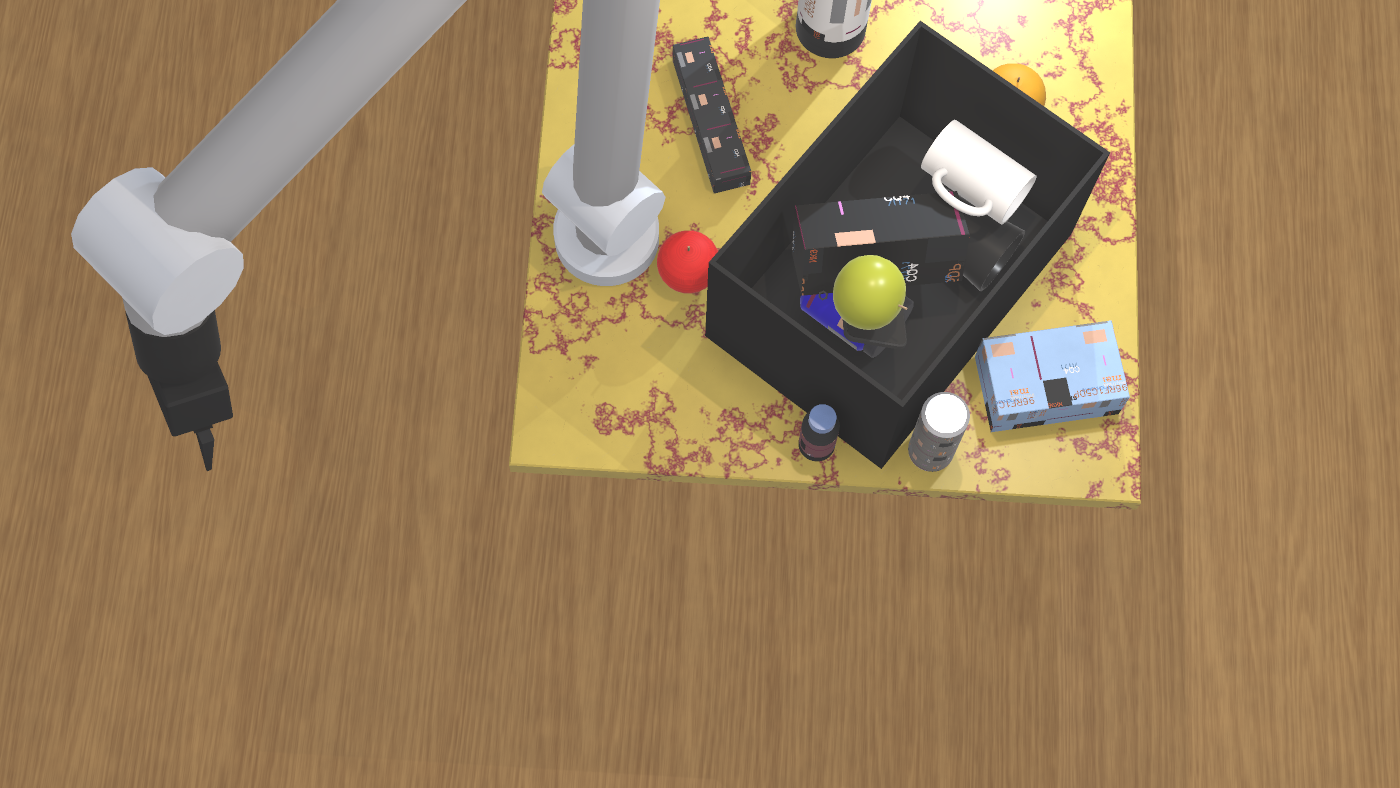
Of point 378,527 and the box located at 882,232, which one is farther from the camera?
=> point 378,527
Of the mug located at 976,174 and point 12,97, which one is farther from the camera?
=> point 12,97
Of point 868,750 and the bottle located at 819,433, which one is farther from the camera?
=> point 868,750
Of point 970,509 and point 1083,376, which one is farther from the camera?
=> point 970,509
